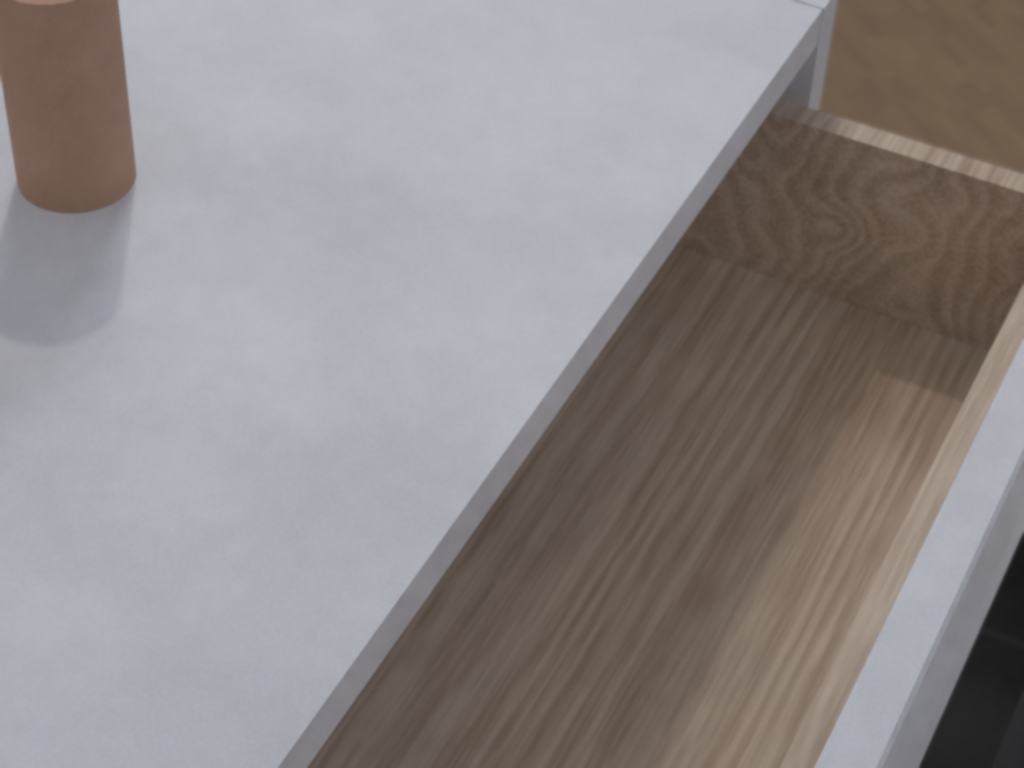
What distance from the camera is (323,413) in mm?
471

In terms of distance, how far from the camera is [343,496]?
453 millimetres

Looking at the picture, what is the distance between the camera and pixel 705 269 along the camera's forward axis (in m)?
0.64

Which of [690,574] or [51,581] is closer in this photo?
[51,581]

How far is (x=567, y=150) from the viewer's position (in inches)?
21.38

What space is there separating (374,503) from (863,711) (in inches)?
4.32

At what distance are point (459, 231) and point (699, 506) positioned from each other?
0.11m

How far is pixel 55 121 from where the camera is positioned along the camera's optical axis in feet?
1.64

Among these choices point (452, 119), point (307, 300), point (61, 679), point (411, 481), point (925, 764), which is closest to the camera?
point (61, 679)

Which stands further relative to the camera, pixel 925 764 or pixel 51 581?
pixel 925 764

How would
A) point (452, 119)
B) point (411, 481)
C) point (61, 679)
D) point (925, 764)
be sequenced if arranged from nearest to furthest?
1. point (61, 679)
2. point (411, 481)
3. point (452, 119)
4. point (925, 764)

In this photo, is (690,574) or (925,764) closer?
(690,574)

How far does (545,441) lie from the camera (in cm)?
58.8

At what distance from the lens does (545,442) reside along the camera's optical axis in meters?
0.59

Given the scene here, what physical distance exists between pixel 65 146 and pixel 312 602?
140 millimetres

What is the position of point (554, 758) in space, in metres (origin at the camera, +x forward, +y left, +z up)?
(0.510, -0.010, -0.089)

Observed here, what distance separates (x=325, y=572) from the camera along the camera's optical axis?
437 mm

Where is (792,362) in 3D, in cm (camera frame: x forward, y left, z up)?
(61.5, -8.1, 0.6)

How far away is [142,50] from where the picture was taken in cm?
56.8

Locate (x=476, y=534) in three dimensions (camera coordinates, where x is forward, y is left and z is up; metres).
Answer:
(0.561, 0.009, -0.040)

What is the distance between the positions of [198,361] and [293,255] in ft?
0.14

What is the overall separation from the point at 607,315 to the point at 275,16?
0.476 feet
